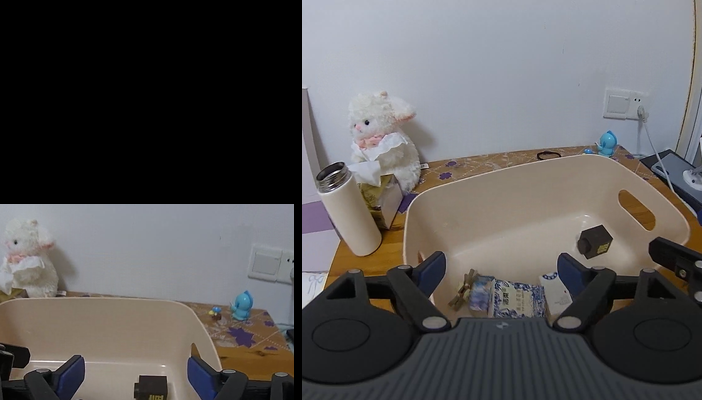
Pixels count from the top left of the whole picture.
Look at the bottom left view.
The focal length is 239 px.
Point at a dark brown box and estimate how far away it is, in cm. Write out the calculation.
Pixel: (152, 390)
Edge pixels: (133, 390), (168, 390)
Size in pixels = 168 - 133 = 35 px
True size ≈ 4.7 cm
Depth = focal length · true size / size in pixels = 239 · 4.7 / 35 = 32.1 cm
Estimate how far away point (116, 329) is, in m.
0.369
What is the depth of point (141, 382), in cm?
31.7
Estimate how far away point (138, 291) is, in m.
0.647
